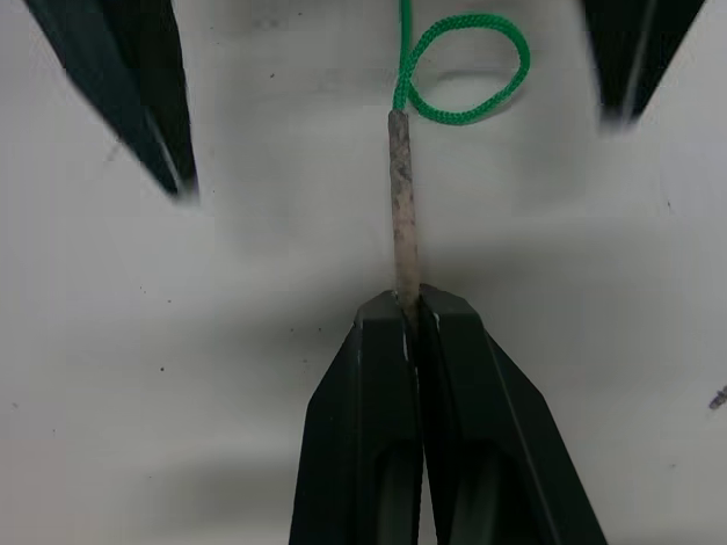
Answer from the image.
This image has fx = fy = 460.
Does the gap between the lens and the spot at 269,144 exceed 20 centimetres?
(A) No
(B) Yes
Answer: A
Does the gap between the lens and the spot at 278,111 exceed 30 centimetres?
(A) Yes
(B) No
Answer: B
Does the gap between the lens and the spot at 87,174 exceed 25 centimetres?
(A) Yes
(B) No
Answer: B
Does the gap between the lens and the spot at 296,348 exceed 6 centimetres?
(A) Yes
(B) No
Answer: A
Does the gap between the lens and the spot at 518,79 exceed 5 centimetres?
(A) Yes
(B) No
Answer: A
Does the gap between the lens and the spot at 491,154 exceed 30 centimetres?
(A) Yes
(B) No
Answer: B
